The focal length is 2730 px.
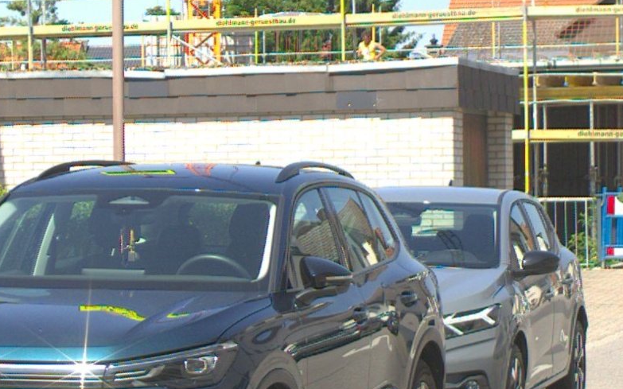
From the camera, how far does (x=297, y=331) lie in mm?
11162

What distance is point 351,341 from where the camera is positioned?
1147cm

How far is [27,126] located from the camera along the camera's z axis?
32470 millimetres

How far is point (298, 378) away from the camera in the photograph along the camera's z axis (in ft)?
36.0

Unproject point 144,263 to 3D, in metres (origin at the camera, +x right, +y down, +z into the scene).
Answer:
(-0.72, 0.30, 11.70)

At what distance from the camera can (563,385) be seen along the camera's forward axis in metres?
17.1

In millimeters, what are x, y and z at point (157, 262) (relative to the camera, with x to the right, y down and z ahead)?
(-780, 338, 13738)

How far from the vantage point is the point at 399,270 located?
509 inches

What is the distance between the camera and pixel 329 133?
31439 millimetres

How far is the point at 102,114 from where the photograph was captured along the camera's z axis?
1265 inches

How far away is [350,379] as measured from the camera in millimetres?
11610
